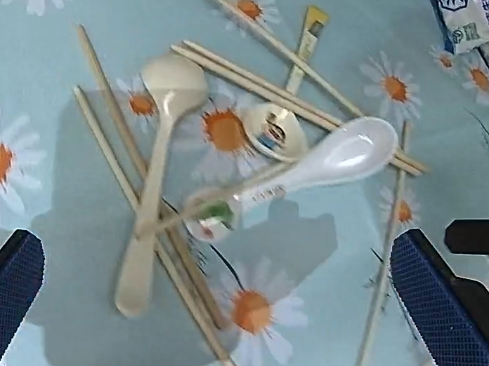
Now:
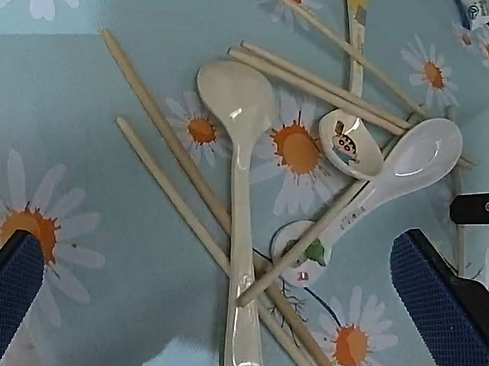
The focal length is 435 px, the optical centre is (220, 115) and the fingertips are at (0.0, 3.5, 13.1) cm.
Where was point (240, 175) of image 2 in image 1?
[160, 139]
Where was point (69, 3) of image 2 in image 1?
[57, 5]
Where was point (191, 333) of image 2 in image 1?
[97, 256]
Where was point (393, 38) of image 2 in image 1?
[353, 52]
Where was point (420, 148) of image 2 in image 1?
[348, 143]
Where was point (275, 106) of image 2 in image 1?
[207, 93]
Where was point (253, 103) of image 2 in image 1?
[182, 86]
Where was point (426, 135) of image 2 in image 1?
[355, 132]
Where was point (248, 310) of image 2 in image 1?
[146, 244]
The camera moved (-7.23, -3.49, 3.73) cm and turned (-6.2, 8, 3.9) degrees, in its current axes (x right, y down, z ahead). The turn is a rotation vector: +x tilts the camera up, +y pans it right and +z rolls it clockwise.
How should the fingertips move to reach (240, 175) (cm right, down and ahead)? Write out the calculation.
In image 1: (160, 139)
Lens distortion: small
Corrected for the turn = (160, 139) rotated by (6.2, -8, -3.9) degrees = (97, 98)
Disparity in x = 97 - 240 = -143 px
Pixels from centre = 97 - 220 = -123 px
Depth = (focal length × move right - pixels from centre × move ahead) / disparity = (435 × (-7.23) - (-123) × 3.73) / (-143) = (-3145.05 - (-458.79)) / (-143) = -2686.26 / (-143) = 18.8 cm
Right of the camera = (x - centre x) × depth / focal length = (240 - 220) × 18.8 / 435 = 0.9 cm
Down from the camera = (y - centre y) × depth / focal length = (175 - 115) × 18.8 / 435 = 2.6 cm
From the fingertips = (right, down, depth) - fingertips = (0.9, 2.6, 18.8) - (0.0, 3.5, 13.1) = (0.9, -0.9, 5.7) cm
Would closing now pinch that exact spot? no
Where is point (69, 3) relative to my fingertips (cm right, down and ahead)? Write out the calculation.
In image 1: (57, 5)
Lens distortion: too large to triangulate
Depth by eye ≈ 19.6 cm
Right of the camera ≈ -7.3 cm
Down from the camera ≈ -5.4 cm
From the fingertips = (right, down, depth) - fingertips = (-7.3, -5.4, 19.6) - (0.0, 3.5, 13.1) = (-7.3, -8.9, 6.5) cm
Would closing now pinch that exact spot? no
